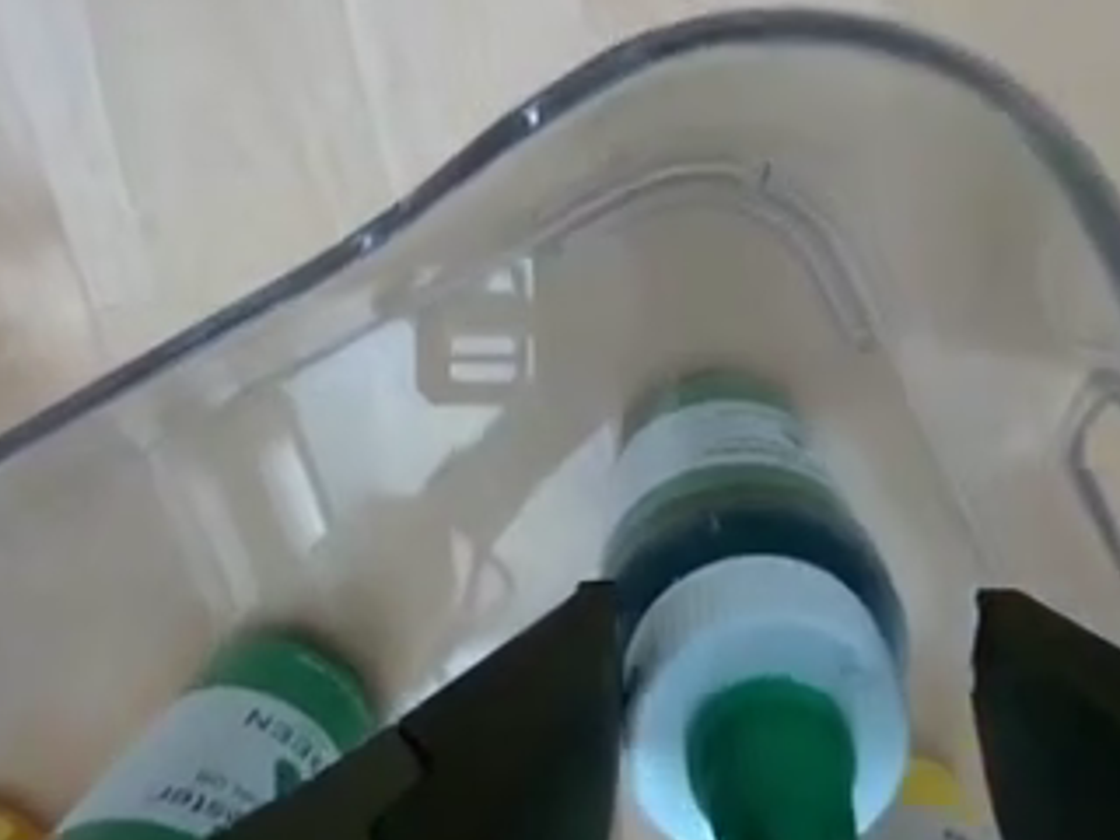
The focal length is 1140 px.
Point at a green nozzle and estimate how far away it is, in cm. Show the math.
Pixel: (768, 736)
Edge pixels: (708, 817), (852, 817)
Size in pixels = 852 - 708 = 144 px
True size ~ 1.1 cm
Depth = focal length * true size / size in pixels = 1140 * 1.1 / 144 = 8.7 cm
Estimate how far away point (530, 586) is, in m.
0.206
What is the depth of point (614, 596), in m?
0.102
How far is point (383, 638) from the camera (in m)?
0.208
